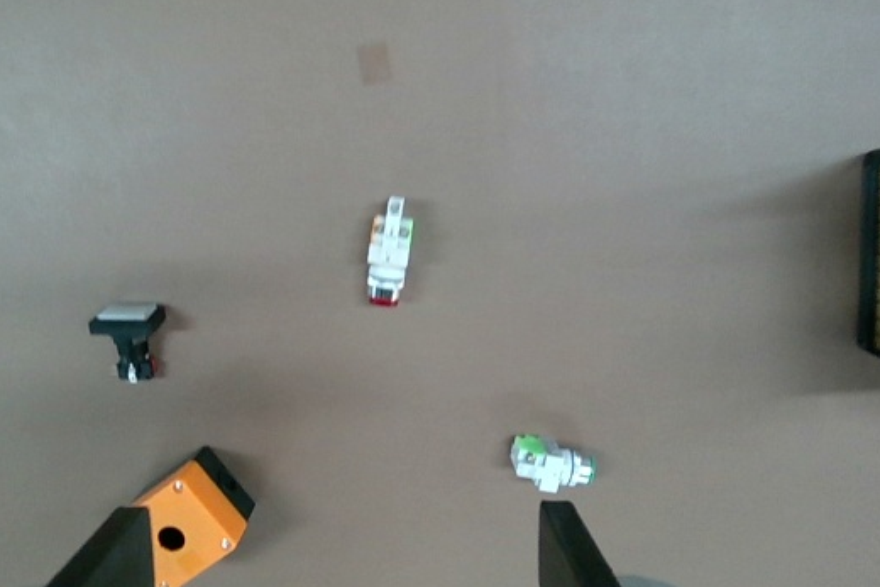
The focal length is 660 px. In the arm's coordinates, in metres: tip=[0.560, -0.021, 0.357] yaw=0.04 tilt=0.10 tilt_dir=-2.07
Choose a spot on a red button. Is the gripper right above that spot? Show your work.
Red button: pixel (388, 251)
Going straight down, the gripper lands at: (401, 274)
Error right in the picture ~ -0.009 m
Error up in the picture ~ 0.018 m
Picture right, in the arm's axes = (cos(yaw), sin(yaw)) = (cos(0.04), sin(0.04)) = (0.999, 0.040)
Picture up, in the arm's axes = (-sin(yaw), cos(yaw)) = (-0.040, 0.999)
Move = error right * picture right + error up * picture up = -0.009 * (0.999, 0.040) + 0.018 * (-0.040, 0.999) = (-0.010, 0.018) m
New position = tip + move = (0.560, -0.021) + (-0.010, 0.018) = (0.550, -0.003) m
Length of the move = sqrt((-0.010)**2 + 0.018**2) = 0.021 m
Lined up (within 0.02 m)? 0.021 >= 0.02, so no
